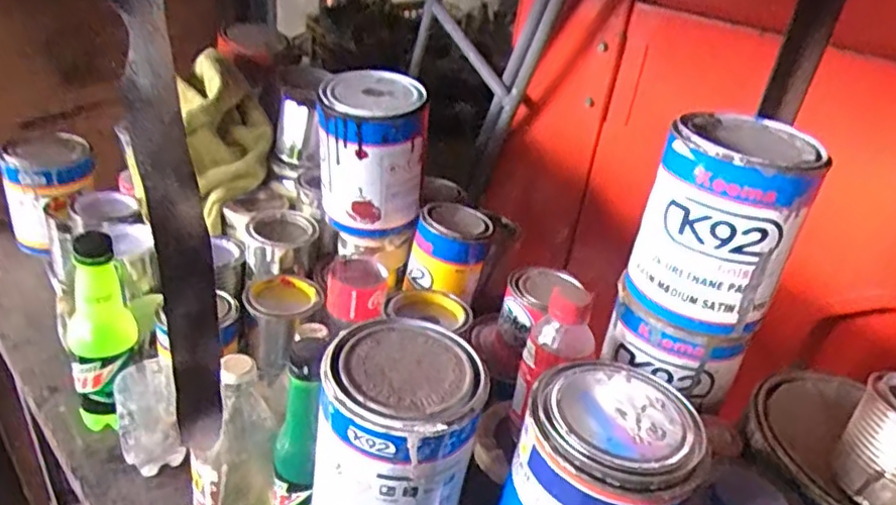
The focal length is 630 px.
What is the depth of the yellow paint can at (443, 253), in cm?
60.6
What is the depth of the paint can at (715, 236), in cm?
46.2
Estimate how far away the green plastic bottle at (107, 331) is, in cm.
57.9
